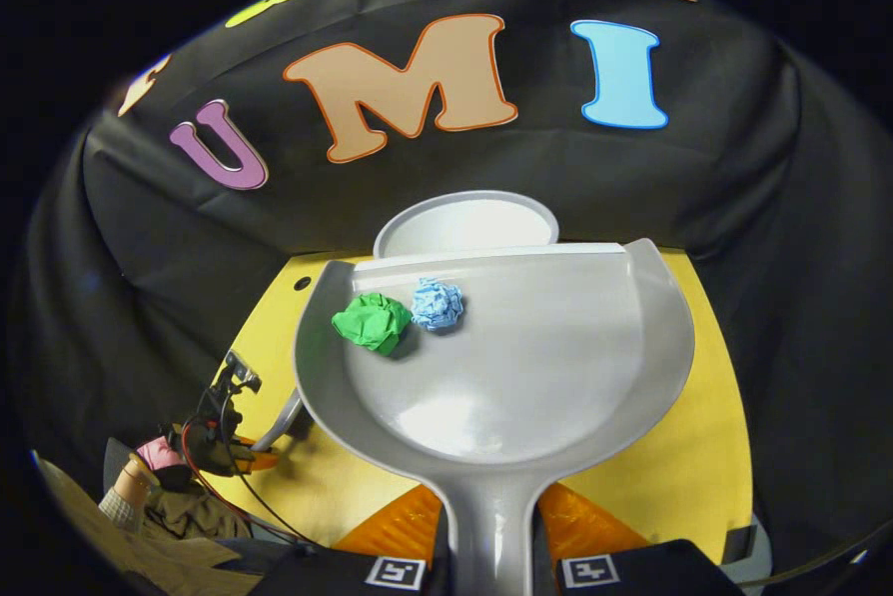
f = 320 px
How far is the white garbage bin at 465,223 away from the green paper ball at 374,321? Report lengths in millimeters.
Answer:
328 mm
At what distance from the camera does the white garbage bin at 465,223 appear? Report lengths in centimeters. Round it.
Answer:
44 cm
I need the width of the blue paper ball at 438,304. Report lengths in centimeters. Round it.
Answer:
3 cm
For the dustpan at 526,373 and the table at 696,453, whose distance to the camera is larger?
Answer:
the table
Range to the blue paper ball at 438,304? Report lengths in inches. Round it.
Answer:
7 in
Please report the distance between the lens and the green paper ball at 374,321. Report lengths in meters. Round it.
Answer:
0.16 m
